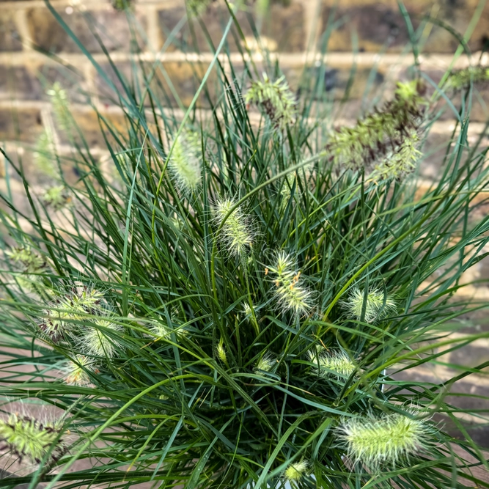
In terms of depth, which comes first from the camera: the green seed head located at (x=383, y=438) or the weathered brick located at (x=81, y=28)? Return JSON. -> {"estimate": "green seed head"}
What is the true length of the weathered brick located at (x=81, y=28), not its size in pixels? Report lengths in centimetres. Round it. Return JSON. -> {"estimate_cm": 21}
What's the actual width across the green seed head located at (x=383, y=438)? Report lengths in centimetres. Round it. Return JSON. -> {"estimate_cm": 3}
